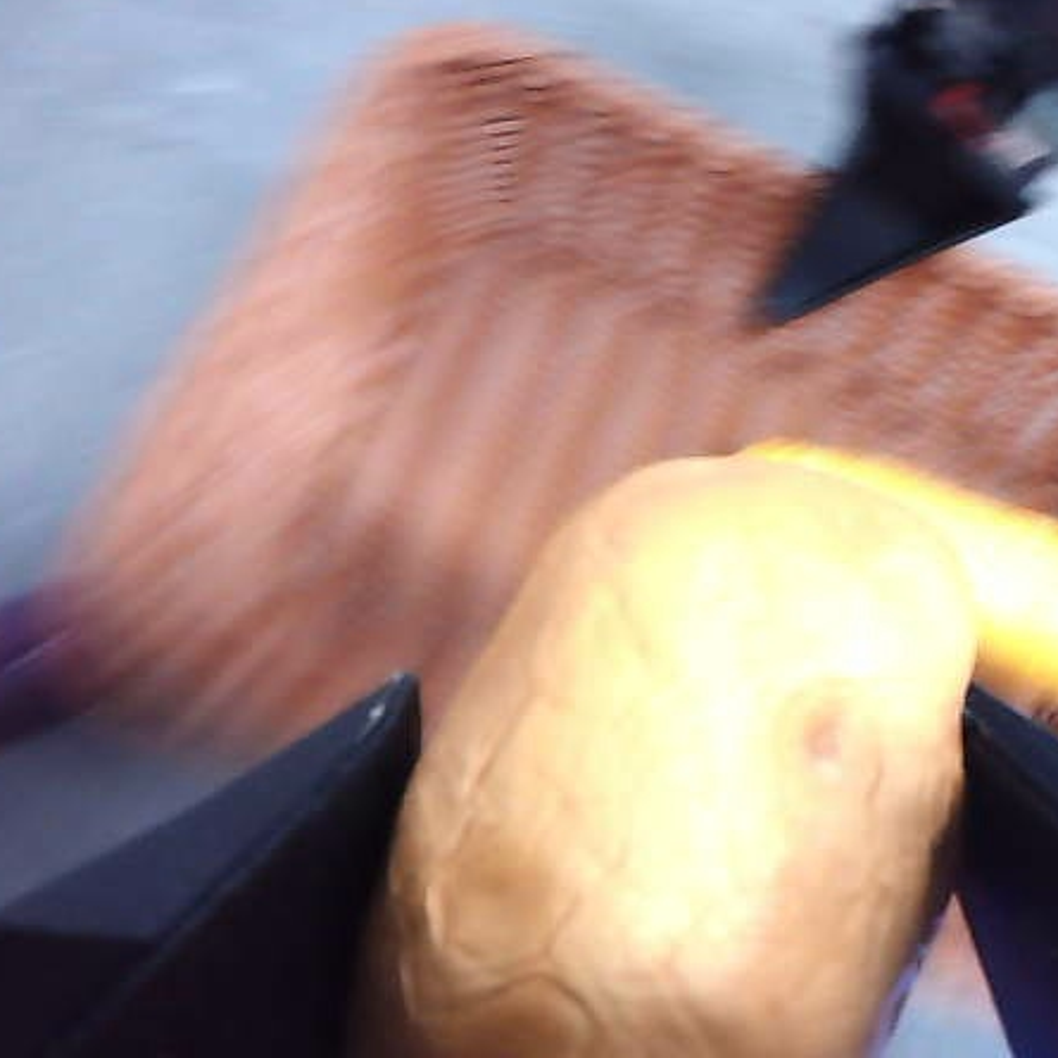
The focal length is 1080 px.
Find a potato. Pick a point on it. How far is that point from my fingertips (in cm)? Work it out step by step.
Where the fingertips would meet: at (669, 707), depth: about 13.3 cm
Potato: at (676, 826), depth: about 9.9 cm
Forward = object depth - fingertip depth = 9.9 - 13.3 = -3.4 cm
Right of the fingertips: about 0.1 cm
Down from the fingertips: about 0.4 cm
Distance = sqrt(forward^2 + right^2 + down^2) = sqrt((-3.4)^2 + 0.1^2 + 0.4^2) = 3.4 cm
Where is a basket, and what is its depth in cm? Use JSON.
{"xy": [490, 310], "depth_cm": 42.1}
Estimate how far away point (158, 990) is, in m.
0.086
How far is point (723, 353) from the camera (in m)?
0.415
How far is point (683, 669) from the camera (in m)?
0.105
